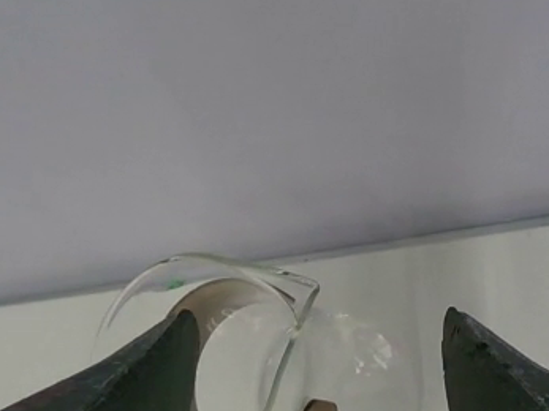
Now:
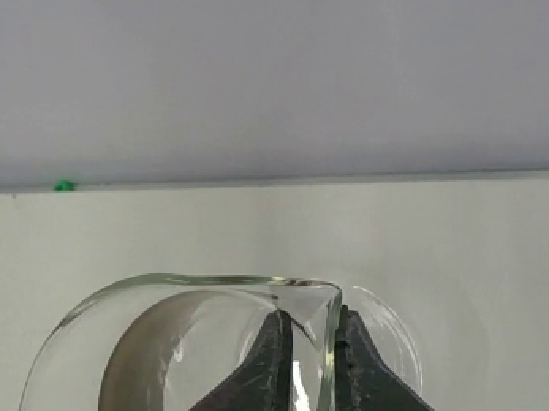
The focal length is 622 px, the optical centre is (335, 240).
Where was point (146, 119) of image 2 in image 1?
[216, 222]
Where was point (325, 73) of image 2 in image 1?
[350, 167]
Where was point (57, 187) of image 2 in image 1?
[163, 282]
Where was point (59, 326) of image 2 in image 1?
hidden
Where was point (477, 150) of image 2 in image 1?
[522, 204]
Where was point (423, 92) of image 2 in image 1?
[445, 167]
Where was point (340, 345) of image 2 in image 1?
on the gripper
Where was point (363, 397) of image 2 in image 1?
on the gripper
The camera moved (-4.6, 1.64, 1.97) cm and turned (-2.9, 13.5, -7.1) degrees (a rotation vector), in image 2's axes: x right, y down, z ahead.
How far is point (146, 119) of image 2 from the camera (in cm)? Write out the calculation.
Match in image 1: (216, 222)
Lens distortion: small
Corrected for the turn = (216, 222) rotated by (2.9, -13.5, 7.1) degrees = (59, 162)
Shift in x = 59 − 146 = -87 px
Pixels from centre = 59 − 335 = -276 px
Depth = (focal length × move right − pixels from centre × move ahead) ÷ shift = (622 × (-4.6) − (-276) × 1.97) ÷ (-87) = (-2861.2 − (-543.72)) ÷ (-87) = -2317.48 ÷ (-87) = 26.6 cm
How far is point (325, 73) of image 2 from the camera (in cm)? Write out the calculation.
Match in image 1: (350, 167)
Lens distortion: small
Corrected for the turn = (350, 167) rotated by (2.9, -13.5, 7.1) degrees = (213, 126)
Shift in x = 213 − 325 = -112 px
Pixels from centre = 213 − 335 = -122 px
Depth = (focal length × move right − pixels from centre × move ahead) ÷ shift = (622 × (-4.6) − (-122) × 1.97) ÷ (-112) = (-2861.2 − (-240.34)) ÷ (-112) = -2620.86 ÷ (-112) = 23.4 cm
